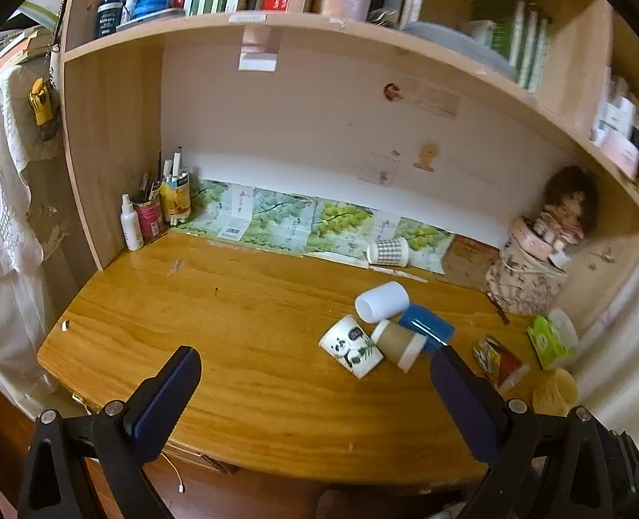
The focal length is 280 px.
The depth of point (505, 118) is 0.455 meters.
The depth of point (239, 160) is 0.604 meters.
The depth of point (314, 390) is 0.379 meters.
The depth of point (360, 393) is 0.387 meters.
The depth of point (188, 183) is 0.597 meters.
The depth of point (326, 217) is 0.673 meters.
